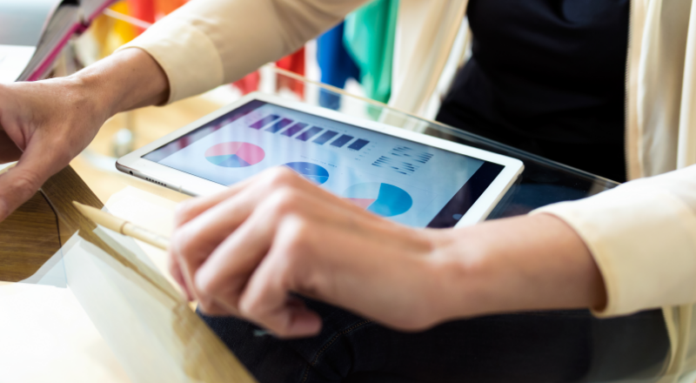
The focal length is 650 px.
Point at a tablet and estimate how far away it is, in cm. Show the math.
Position in the image: (329, 159)
Opposite edges: (120, 159), (513, 180)
Size in the image = sqrt((513 - 120)^2 + (180 - 159)^2) = 394 px
True size: about 25.5 cm
Depth = focal length * true size / size in the image = 650 * 25.5 / 394 = 42.1 cm
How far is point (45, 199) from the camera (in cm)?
39.4
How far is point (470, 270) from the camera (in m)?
0.28
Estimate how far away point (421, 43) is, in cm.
60.6
